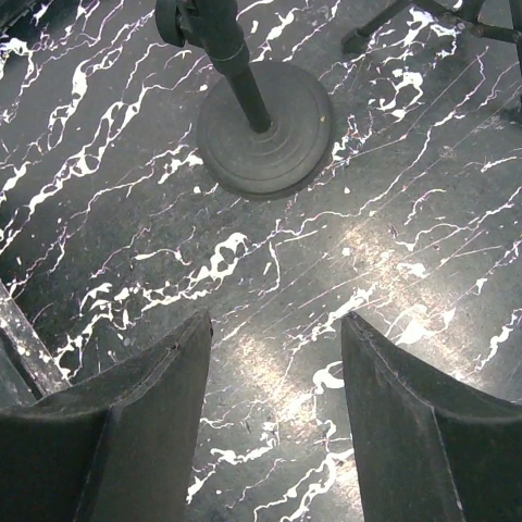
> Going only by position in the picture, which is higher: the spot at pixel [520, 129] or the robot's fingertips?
In the picture, the spot at pixel [520, 129] appears higher than the robot's fingertips.
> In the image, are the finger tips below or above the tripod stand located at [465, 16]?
The finger tips appear below the tripod stand located at [465, 16] in the image.
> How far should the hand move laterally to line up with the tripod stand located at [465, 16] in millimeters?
The lateral offset of the tripod stand located at [465, 16] from the gripper fingertips is 138 mm to the right.
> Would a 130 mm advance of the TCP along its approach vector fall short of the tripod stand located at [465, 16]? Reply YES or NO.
YES
